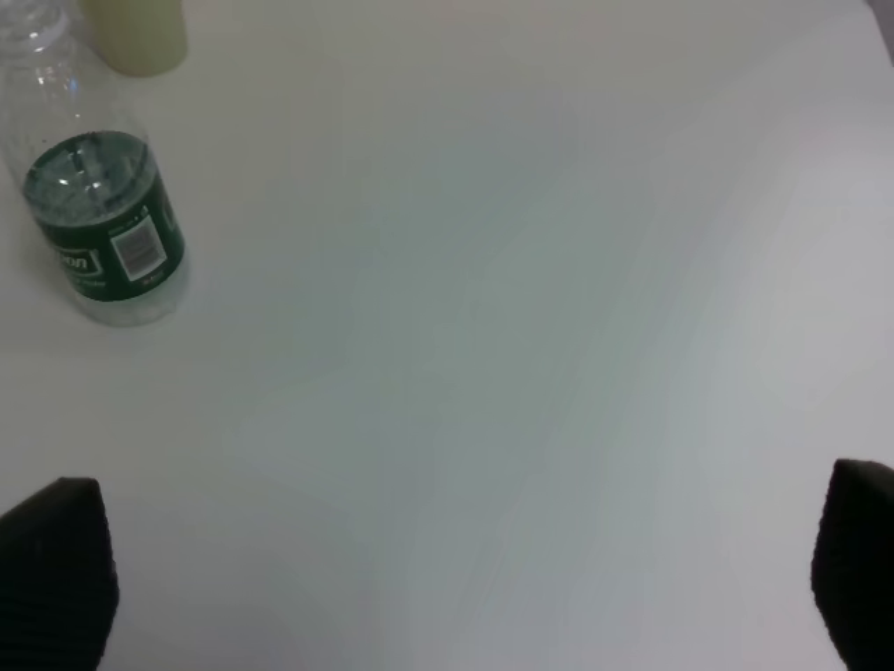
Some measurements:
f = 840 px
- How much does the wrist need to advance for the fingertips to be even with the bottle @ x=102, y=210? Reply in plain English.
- In the pointing direction, the distance still to close between the jaws and the bottle @ x=102, y=210 is 26.4 centimeters.
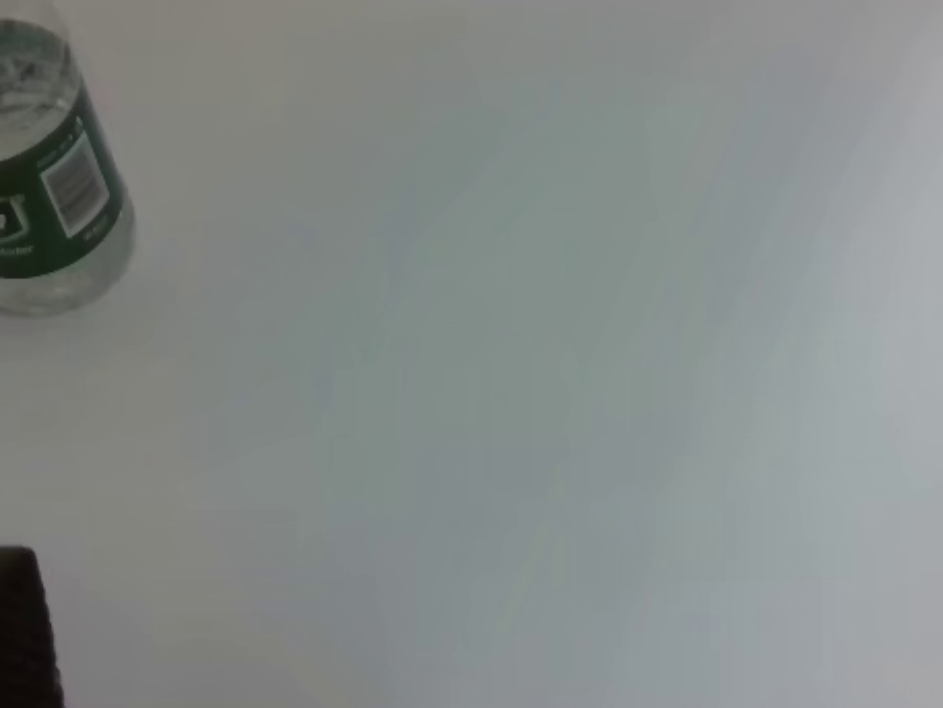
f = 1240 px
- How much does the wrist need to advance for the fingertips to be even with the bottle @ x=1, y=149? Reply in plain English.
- In the pointing direction, the distance still to close between the jaws and the bottle @ x=1, y=149 is 25.7 centimeters.
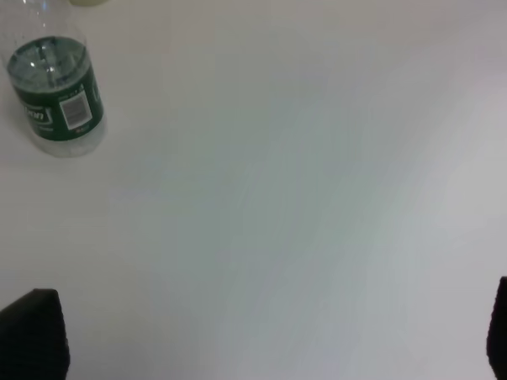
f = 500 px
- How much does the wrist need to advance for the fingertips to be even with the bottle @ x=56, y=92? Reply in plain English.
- In the pointing direction, the distance still to close between the jaws and the bottle @ x=56, y=92 is 26.7 centimeters.
